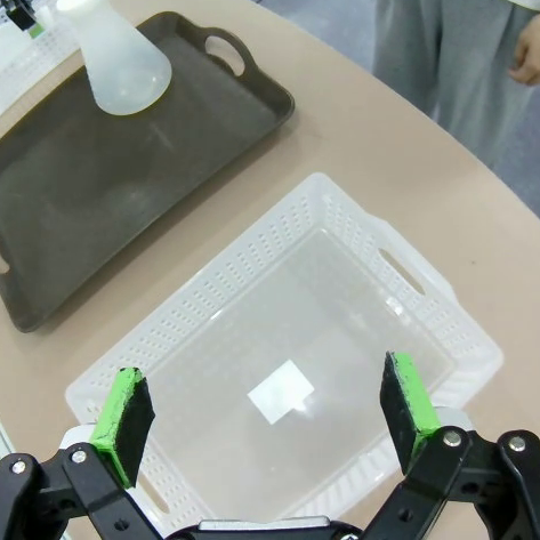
Query: Toward the small white label in the image: is the tray seen at <79, 179> moved up or down?
(A) down
(B) up
Result: (A) down
Query: For the small white label to end up at the tray seen at <79, 179>, does it shift right or left?
(A) left
(B) right
Result: (A) left
Query: Would a person carrying the white basket seen at <315, 246> over to the tray seen at <79, 179> have to move it toward the right or the left side of the photo?
(A) right
(B) left
Result: (B) left
Query: Should the small white label go down or up in the frame in order to reach the white basket seen at <315, 246>?
(A) down
(B) up
Result: (B) up
Query: Is the small white label too wide relative to a 1.5 inches gripper opening?
(A) Yes
(B) No
Result: (A) Yes
